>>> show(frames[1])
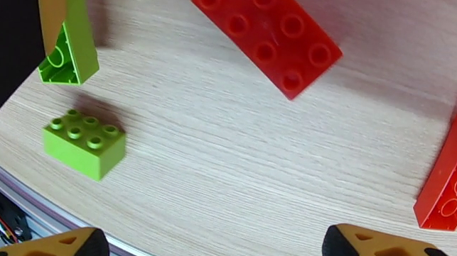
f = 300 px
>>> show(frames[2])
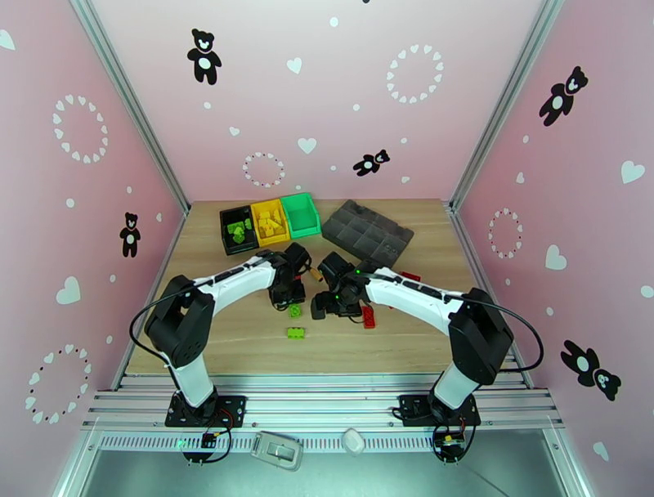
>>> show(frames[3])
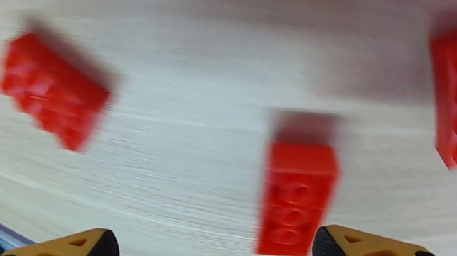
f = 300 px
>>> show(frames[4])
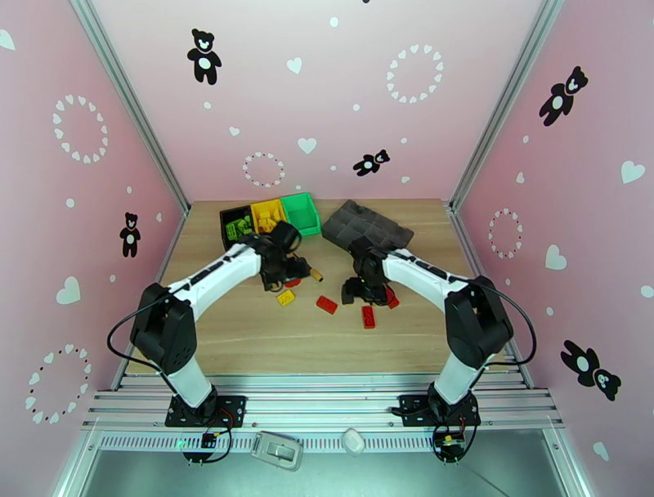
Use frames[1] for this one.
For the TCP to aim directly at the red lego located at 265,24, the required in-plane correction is 20 millimetres right and 57 millimetres up.
